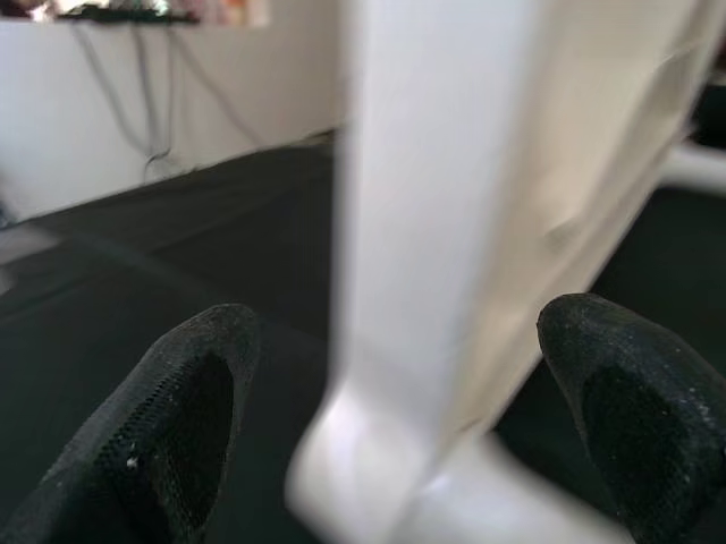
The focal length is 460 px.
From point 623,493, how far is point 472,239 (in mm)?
63

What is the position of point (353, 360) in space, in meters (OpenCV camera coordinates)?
(-0.003, 0.035, 0.169)

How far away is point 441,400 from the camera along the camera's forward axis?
0.150 m

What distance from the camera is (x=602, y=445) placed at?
0.255 ft

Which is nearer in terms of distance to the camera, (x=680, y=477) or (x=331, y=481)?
(x=680, y=477)

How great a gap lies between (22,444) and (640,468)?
0.298 metres

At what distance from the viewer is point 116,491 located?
0.187 ft

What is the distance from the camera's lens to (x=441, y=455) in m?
0.169

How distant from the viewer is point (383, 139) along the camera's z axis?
0.401 ft

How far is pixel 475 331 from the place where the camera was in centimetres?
14.3

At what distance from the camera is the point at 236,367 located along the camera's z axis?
0.275 ft

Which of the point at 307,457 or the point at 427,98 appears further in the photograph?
the point at 307,457

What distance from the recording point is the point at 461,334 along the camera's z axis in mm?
134

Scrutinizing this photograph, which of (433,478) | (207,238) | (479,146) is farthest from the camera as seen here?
(207,238)

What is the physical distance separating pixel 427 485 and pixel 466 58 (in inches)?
5.67

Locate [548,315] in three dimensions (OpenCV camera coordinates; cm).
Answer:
(3.9, 1.1, 9.7)

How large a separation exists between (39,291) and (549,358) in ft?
1.425

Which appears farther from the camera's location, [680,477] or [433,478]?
[433,478]

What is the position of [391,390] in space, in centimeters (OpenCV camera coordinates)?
(1.0, 4.5, 16.4)

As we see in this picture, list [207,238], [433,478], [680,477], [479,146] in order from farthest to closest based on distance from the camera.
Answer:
[207,238], [433,478], [479,146], [680,477]

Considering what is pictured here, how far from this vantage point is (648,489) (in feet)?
0.220

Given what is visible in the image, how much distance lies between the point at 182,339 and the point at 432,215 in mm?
71

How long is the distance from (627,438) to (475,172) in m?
0.064
